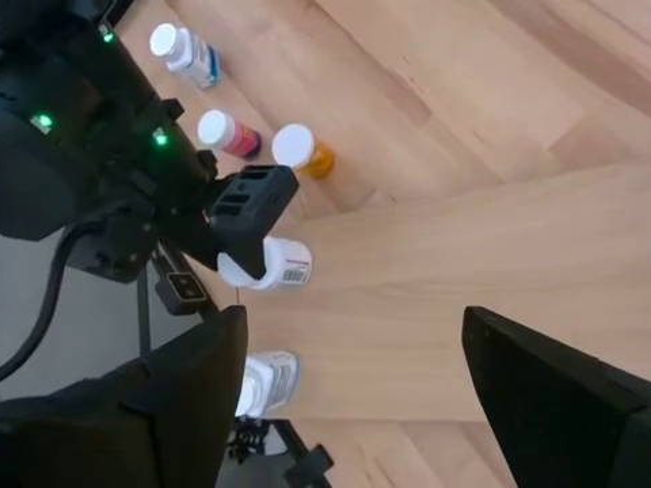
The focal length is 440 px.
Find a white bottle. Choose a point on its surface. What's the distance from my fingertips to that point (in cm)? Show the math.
Where the fingertips would meet: pixel (360, 322), depth ~ 10.9 cm
White bottle: pixel (178, 46), depth ~ 50.7 cm
Ahead = object depth - fingertip depth = 50.7 - 10.9 = 39.8 cm
Right of the fingertips ~ -17.2 cm
Down from the fingertips ~ -25.1 cm
Distance = sqrt(ahead**2 + right**2 + down**2) = sqrt(39.8**2 + (-17.2)**2 + (-25.1)**2) = 50.1 cm
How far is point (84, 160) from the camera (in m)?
0.20
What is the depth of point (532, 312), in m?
0.35
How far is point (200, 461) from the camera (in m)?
0.07
